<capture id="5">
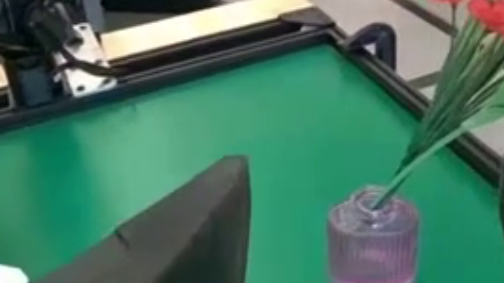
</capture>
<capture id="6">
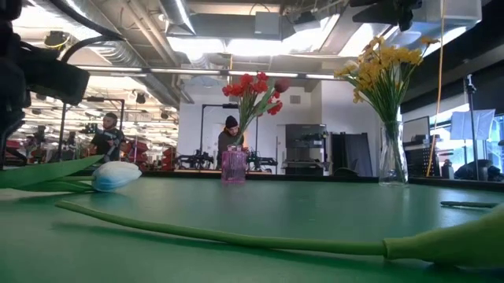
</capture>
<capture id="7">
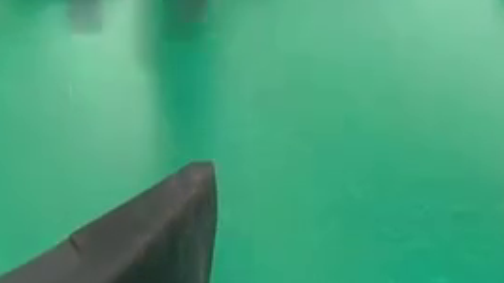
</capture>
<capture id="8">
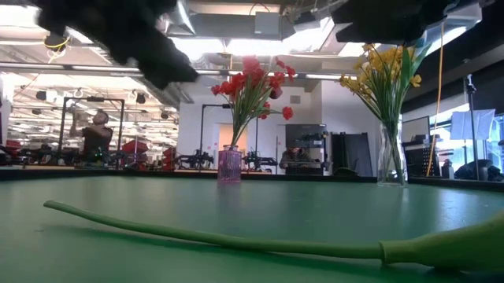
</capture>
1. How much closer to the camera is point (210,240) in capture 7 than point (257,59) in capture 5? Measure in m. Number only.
0.696
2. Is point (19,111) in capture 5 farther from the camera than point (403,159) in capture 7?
Yep
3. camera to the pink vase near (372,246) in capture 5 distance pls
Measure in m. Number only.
0.448
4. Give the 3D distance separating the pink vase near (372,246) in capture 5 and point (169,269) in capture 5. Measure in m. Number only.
0.395
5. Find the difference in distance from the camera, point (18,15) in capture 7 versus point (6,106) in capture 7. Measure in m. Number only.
0.097
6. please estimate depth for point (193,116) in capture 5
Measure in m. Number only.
0.715
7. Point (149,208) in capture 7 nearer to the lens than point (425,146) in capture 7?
Yep
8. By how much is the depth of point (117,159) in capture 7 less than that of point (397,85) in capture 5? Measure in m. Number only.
0.292
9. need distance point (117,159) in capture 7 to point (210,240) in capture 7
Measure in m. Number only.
0.312
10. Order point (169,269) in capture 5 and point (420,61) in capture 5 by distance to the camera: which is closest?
point (169,269) in capture 5
